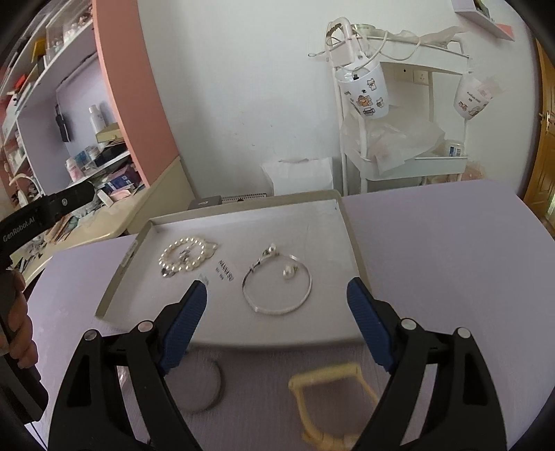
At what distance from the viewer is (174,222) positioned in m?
0.307

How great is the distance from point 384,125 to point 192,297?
49.3cm

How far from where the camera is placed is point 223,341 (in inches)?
6.55

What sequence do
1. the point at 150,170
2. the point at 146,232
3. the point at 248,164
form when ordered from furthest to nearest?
1. the point at 248,164
2. the point at 150,170
3. the point at 146,232

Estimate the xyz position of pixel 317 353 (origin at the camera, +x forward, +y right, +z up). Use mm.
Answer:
(146, 32, -102)

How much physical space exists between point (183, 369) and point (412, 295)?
22.1cm

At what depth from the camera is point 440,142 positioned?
354 mm

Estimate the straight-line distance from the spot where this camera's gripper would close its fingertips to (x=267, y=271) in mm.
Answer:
92

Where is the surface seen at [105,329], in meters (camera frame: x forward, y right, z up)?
(0.183, -0.218, -0.133)

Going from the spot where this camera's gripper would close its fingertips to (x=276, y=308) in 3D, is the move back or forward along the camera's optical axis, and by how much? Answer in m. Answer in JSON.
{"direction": "forward", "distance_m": 0.056}

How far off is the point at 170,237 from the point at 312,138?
0.595 metres

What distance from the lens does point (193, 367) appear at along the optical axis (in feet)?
0.489

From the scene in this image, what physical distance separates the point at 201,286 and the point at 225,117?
68.9 centimetres

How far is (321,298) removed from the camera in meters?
0.183

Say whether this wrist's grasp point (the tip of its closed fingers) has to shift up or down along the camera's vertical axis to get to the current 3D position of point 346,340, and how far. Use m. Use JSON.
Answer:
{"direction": "down", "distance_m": 0.045}

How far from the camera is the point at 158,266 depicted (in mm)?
254

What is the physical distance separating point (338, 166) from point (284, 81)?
0.372m

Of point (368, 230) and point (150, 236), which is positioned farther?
point (150, 236)

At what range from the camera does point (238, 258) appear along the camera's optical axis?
0.796ft

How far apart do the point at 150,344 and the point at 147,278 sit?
0.721 ft

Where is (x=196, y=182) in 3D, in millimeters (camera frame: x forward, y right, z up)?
(800, -318, 172)

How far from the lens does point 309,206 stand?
0.277 metres

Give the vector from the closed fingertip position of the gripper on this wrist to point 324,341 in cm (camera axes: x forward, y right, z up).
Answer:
(0.1, 3.2, -4.4)

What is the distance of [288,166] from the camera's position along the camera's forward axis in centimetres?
73.2

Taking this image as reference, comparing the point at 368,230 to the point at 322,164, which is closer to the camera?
the point at 368,230

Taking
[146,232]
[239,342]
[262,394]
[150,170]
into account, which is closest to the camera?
[262,394]

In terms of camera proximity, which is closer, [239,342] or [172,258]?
[239,342]
